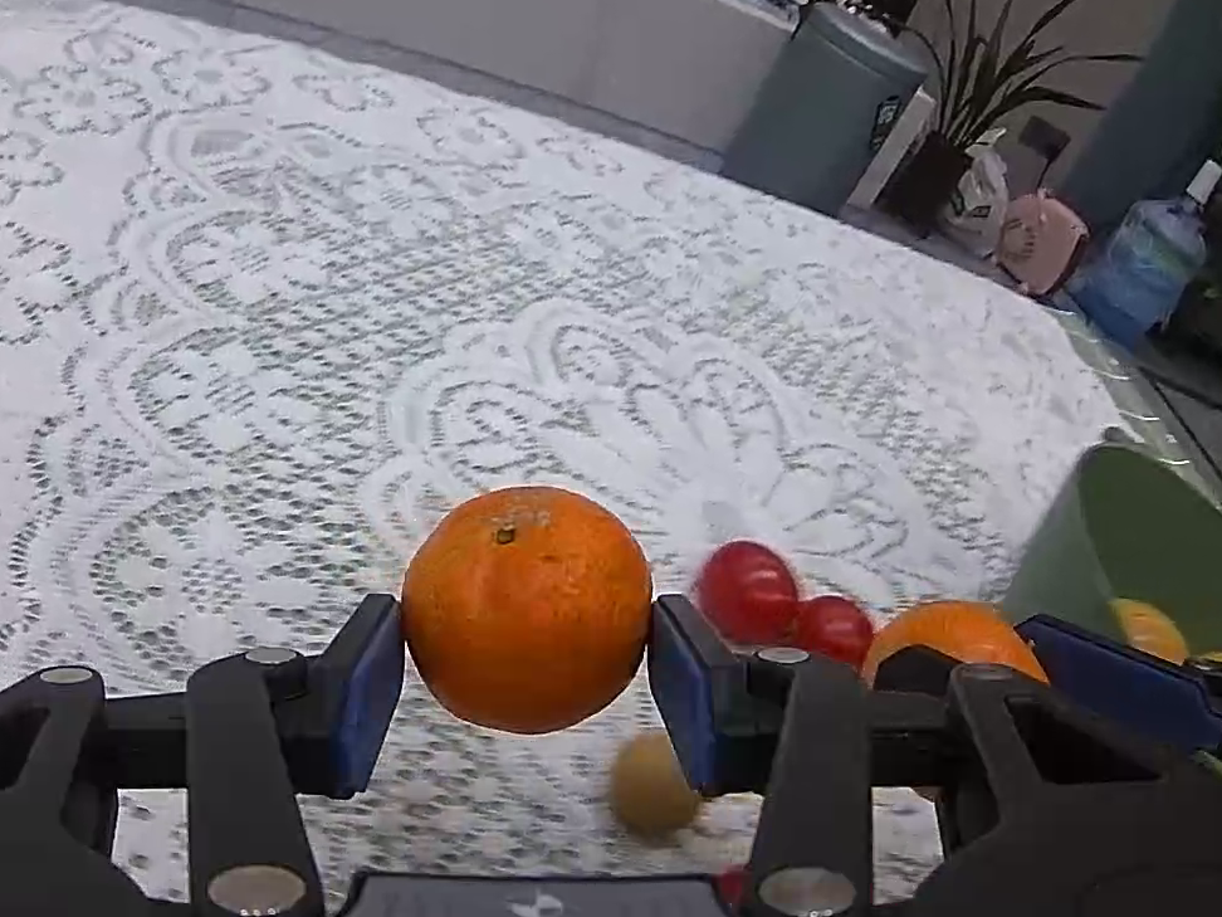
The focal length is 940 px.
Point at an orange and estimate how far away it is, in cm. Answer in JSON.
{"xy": [527, 590], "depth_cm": 14.0}
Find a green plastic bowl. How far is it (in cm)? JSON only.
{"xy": [1128, 528], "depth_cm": 35.9}
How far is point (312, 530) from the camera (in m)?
0.261
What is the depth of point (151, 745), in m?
0.091
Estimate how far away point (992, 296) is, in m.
0.672
